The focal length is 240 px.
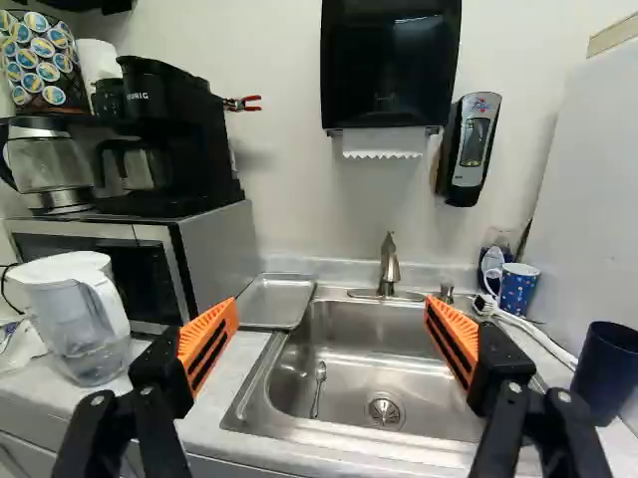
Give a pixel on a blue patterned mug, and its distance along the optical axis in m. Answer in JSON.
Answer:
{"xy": [518, 289], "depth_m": 0.659}

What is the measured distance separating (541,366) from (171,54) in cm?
134.1

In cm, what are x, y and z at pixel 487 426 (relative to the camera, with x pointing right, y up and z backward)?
(6.1, -6.9, -9.0)

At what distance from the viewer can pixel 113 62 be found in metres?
0.662

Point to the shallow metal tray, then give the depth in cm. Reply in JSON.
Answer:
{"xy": [277, 302], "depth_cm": 77.2}

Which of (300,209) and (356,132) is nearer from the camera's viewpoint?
(356,132)

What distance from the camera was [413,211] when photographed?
2.657ft

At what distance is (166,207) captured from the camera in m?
0.538

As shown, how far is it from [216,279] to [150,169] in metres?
0.336

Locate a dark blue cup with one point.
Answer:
(607, 371)

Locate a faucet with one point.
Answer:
(389, 267)

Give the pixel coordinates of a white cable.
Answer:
(528, 330)

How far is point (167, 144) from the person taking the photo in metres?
0.578

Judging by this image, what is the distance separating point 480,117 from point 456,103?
7.9cm

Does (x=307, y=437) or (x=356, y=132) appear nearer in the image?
(x=307, y=437)

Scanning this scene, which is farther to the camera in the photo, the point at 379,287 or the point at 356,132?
the point at 379,287

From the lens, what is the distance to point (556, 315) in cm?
58.3

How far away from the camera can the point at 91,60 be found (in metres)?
0.643

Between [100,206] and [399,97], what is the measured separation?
0.770 metres

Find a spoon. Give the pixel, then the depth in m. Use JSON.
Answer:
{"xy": [317, 389], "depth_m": 0.705}

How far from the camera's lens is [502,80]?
25.03 inches

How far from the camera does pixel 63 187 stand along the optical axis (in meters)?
0.583

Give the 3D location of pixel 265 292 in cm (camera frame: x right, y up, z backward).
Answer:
(-22.0, -15.1, -83.3)
